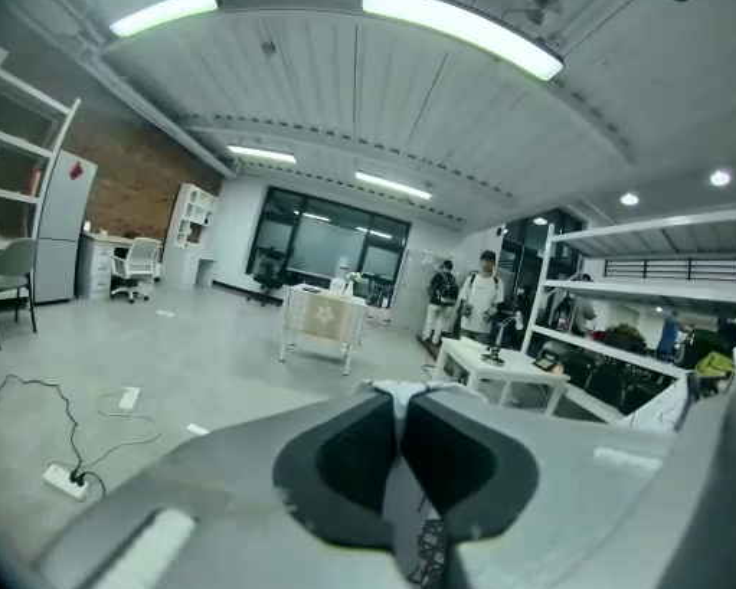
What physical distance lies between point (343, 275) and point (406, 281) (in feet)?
3.752

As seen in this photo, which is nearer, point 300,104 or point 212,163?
point 300,104

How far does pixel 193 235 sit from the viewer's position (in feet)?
10.473

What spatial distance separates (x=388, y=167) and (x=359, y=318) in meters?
2.142

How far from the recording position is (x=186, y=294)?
2699 millimetres

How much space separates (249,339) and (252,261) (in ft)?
7.578

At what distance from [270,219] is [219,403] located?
3.560 metres

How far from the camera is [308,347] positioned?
237.6cm

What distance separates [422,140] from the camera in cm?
192.7

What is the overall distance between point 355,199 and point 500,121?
2898mm

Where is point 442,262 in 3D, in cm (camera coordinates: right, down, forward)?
(135.4, -56.6, 372.6)

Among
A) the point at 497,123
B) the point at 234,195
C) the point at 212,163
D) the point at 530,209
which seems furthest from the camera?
the point at 234,195

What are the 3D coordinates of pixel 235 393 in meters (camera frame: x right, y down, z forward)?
(-0.868, 0.658, 1.267)

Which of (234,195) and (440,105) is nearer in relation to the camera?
(440,105)

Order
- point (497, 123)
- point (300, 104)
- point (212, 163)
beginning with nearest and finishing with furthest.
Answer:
point (497, 123) < point (300, 104) < point (212, 163)

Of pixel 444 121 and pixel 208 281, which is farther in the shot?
pixel 208 281

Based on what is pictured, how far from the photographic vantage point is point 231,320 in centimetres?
243.6

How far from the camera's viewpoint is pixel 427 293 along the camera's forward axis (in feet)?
12.442

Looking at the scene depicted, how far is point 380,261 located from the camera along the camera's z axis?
4.118 m

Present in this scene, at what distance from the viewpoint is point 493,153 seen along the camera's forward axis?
174.9 cm

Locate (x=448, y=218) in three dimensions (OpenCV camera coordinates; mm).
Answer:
(1574, -1492, 3878)

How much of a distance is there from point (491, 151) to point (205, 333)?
11.224 ft

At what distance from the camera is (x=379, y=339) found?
10.945 feet
